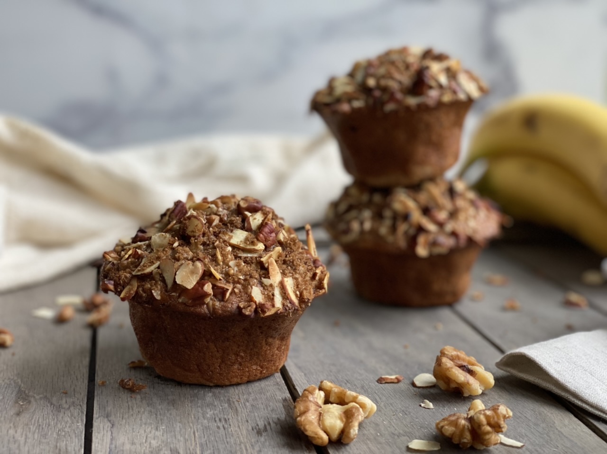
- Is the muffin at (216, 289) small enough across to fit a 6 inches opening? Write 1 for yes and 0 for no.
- 1
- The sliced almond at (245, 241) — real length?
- About 0.5 inches, I think.
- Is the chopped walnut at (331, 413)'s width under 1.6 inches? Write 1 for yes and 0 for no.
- 1
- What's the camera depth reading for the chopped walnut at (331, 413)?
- Roughly 13.4 inches.
